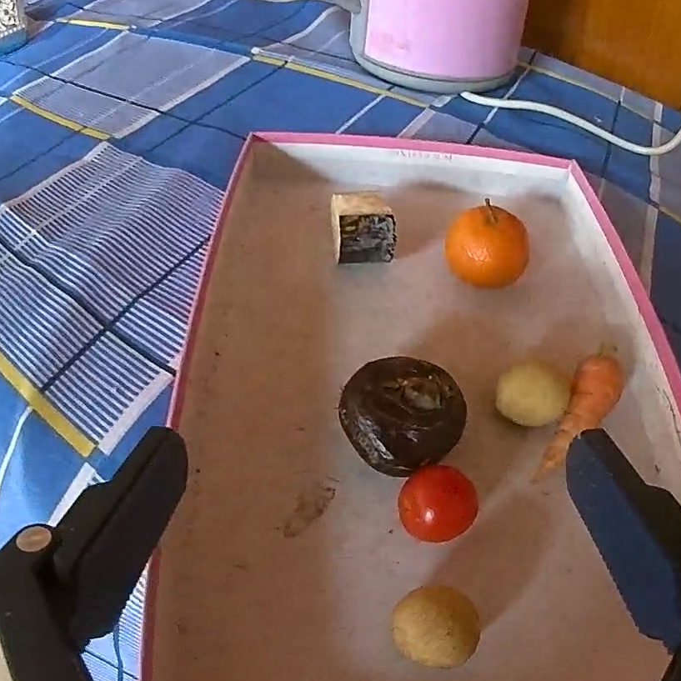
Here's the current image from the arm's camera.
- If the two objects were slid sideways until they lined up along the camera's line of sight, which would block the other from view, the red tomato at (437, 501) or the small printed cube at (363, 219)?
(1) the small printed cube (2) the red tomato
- (2)
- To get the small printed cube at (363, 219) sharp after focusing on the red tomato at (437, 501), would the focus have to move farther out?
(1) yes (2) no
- (1)
